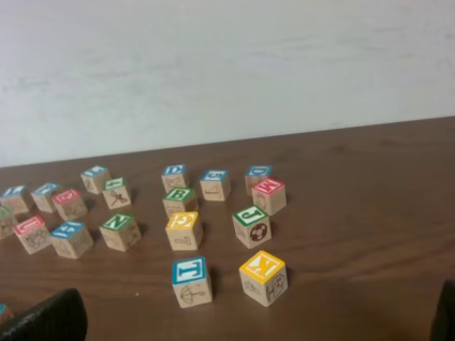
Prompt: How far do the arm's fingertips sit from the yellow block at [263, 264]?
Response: The gap from the gripper tips to the yellow block at [263, 264] is around 8.3 inches.

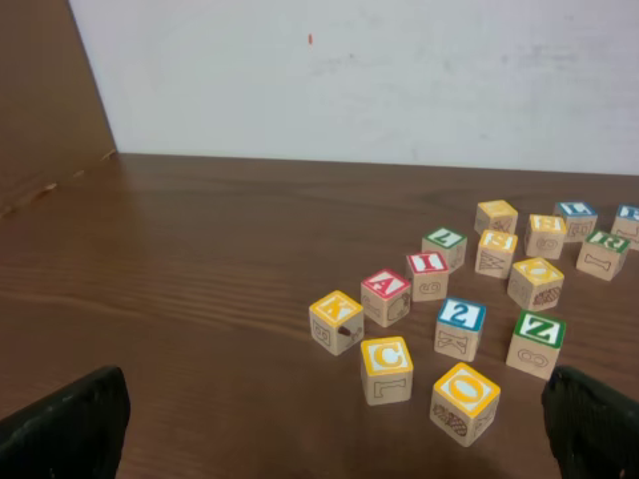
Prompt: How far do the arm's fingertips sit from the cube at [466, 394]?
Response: The gap from the gripper tips to the cube at [466, 394] is around 7.3 inches.

